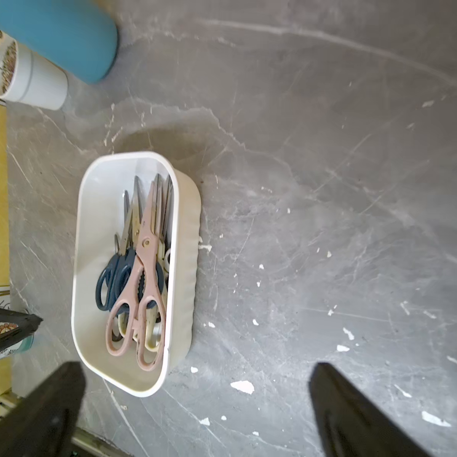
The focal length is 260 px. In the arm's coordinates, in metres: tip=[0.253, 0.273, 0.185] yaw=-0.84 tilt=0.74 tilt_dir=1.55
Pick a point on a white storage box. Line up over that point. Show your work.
White storage box: at (111, 173)
Where the gripper would land: (301, 289)
Error right in the image ≈ -0.225 m
Error up in the image ≈ 0.124 m
Image right, in the arm's axes = (cos(yaw), sin(yaw)) = (cos(-0.84), sin(-0.84)) = (0.667, -0.745)
Image up, in the arm's axes = (-sin(yaw), cos(yaw)) = (0.745, 0.667)
Move = error right × image right + error up × image up = -0.225 × (0.667, -0.745) + 0.124 × (0.745, 0.667) = (-0.058, 0.250) m
Target = tip + move = (0.253, 0.273) + (-0.058, 0.250) = (0.195, 0.523) m
Length of the move = √((-0.058)² + 0.250²) = 0.257 m
Already lined up (within 0.02 m)? 0.257 ≥ 0.02, so no
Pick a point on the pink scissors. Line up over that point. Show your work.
Pink scissors: at (146, 246)
Where the gripper would land: (301, 289)
Error right in the image ≈ -0.162 m
Error up in the image ≈ 0.035 m
Image right, in the arm's axes = (cos(yaw), sin(yaw)) = (cos(-0.84), sin(-0.84)) = (0.667, -0.745)
Image up, in the arm's axes = (-sin(yaw), cos(yaw)) = (0.745, 0.667)
Move = error right × image right + error up × image up = -0.162 × (0.667, -0.745) + 0.035 × (0.745, 0.667) = (-0.082, 0.144) m
Target = tip + move = (0.253, 0.273) + (-0.082, 0.144) = (0.171, 0.417) m
Length of the move = √((-0.082)² + 0.144²) = 0.166 m
Already lined up (within 0.02 m)? 0.166 ≥ 0.02, so no
